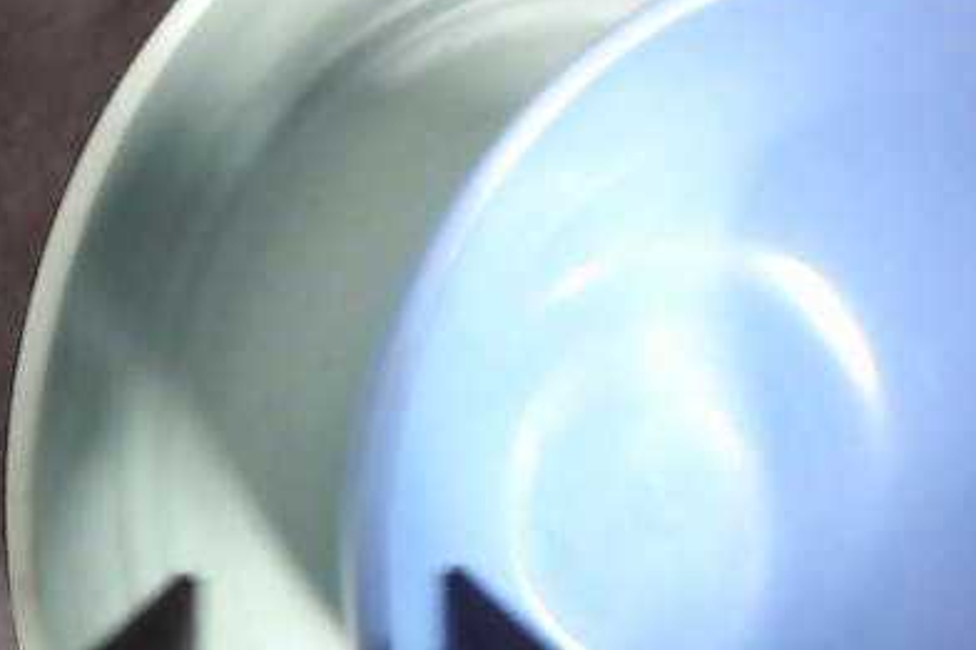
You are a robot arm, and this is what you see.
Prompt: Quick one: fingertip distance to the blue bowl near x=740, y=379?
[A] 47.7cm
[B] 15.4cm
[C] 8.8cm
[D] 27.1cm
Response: [C] 8.8cm

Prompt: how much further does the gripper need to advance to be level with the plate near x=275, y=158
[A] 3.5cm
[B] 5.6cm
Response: [B] 5.6cm

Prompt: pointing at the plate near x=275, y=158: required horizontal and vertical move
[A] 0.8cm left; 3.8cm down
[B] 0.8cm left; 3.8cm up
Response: [B] 0.8cm left; 3.8cm up

